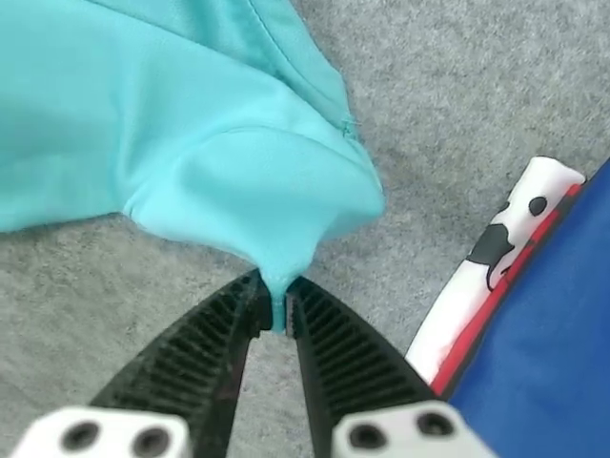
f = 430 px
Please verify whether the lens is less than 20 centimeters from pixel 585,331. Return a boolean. True
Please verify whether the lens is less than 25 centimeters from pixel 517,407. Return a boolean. True
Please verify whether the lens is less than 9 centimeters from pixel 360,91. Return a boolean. False
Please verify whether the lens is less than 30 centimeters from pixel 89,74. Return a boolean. True
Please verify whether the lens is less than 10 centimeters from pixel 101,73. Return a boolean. False
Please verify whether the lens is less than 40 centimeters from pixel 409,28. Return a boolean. True
